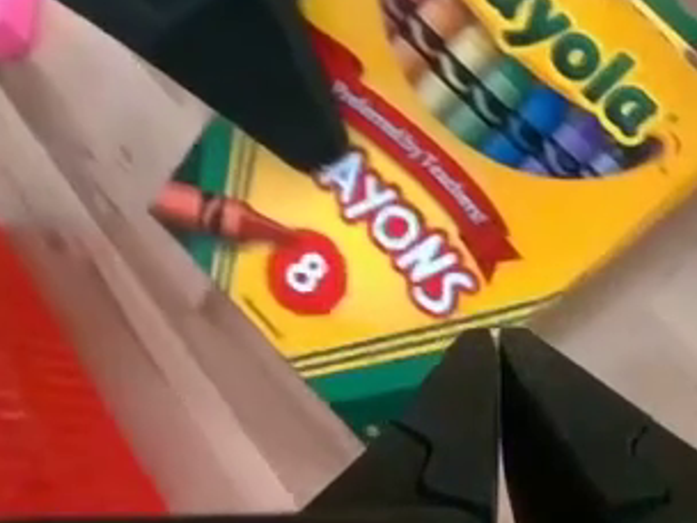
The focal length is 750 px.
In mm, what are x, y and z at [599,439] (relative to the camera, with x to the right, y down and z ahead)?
(24, 17, 70)

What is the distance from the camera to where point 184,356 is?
20.7 cm

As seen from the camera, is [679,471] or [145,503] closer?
[679,471]

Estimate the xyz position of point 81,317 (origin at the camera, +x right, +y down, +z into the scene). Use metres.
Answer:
(-0.078, 0.016, 0.232)

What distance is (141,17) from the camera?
14.4 cm

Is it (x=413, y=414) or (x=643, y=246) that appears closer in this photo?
(x=413, y=414)

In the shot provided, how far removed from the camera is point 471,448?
0.226 ft

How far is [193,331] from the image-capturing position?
0.21 meters

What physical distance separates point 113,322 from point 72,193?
0.05 metres

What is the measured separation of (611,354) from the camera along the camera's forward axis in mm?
145

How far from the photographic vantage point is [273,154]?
0.492 ft

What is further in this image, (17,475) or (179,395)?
(179,395)

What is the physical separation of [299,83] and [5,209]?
157 mm

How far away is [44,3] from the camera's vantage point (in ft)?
0.88

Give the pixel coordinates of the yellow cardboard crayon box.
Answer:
(549,53)

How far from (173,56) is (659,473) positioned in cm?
12.0

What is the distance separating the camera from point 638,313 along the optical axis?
0.14 metres

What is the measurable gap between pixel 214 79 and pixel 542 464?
0.10 metres
